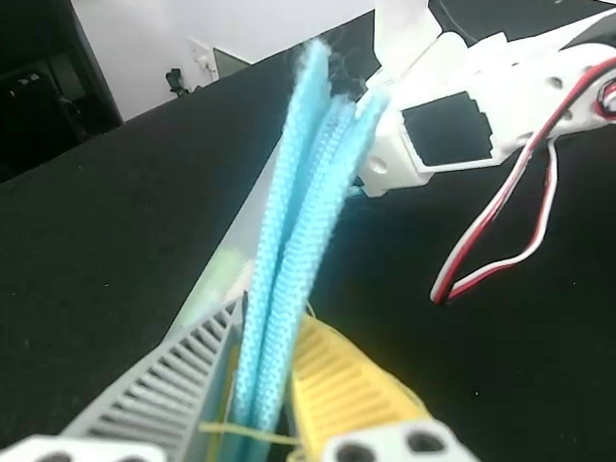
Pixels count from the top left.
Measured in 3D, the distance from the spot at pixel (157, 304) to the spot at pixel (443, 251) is 19.5 centimeters.
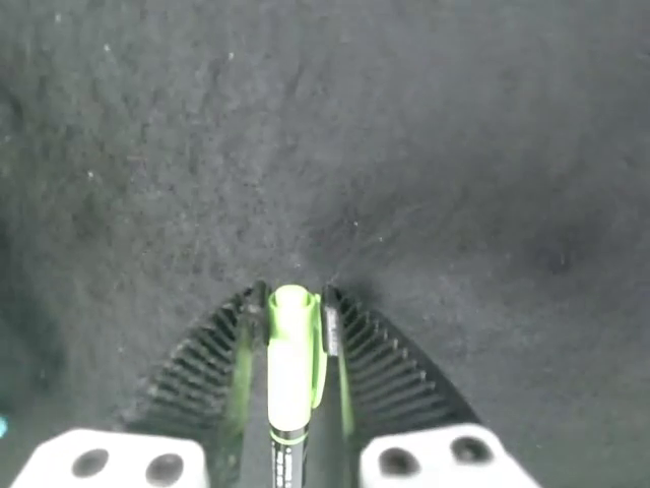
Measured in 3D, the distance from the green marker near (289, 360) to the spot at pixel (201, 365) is 3.5 centimeters.
